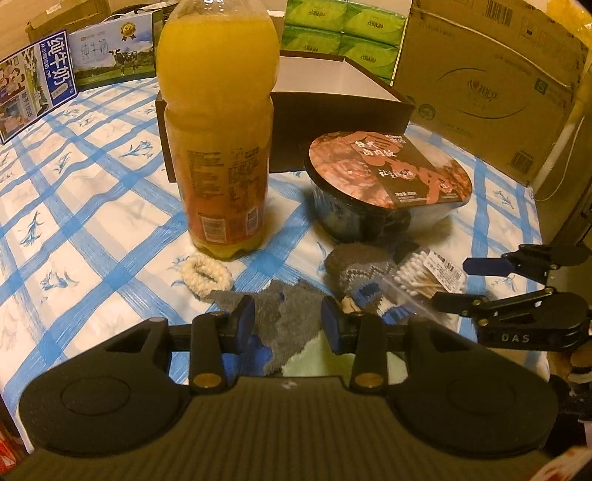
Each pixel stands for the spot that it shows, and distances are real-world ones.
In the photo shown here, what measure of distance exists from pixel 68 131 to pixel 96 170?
0.228 meters

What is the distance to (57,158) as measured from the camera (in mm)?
357

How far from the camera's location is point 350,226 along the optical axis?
0.902 ft

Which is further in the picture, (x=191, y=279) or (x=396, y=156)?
(x=396, y=156)

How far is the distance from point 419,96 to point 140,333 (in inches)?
25.67

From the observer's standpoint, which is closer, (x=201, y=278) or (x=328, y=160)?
(x=201, y=278)

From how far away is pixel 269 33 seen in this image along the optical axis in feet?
0.484

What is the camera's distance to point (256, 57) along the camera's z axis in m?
0.149

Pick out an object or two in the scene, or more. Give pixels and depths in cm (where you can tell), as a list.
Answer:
- small cream hair tie [206,271]
- grey fuzzy sock [281,315]: 17.7 cm
- checked tablecloth [85,192]: 31.0 cm
- orange juice bottle [218,126]: 17.1 cm

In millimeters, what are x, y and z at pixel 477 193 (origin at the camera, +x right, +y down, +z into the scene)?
(343, -74, 413)

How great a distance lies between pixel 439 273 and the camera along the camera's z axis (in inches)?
9.15

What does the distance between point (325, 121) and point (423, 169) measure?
0.133 metres

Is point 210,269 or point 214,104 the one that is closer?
point 214,104

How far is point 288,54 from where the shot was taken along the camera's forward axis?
45.6 centimetres

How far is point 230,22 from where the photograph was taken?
0.130 m

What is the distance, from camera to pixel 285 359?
15.5cm

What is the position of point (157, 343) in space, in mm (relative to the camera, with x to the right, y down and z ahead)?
(-41, 34, 75)

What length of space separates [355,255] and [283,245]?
0.085 meters
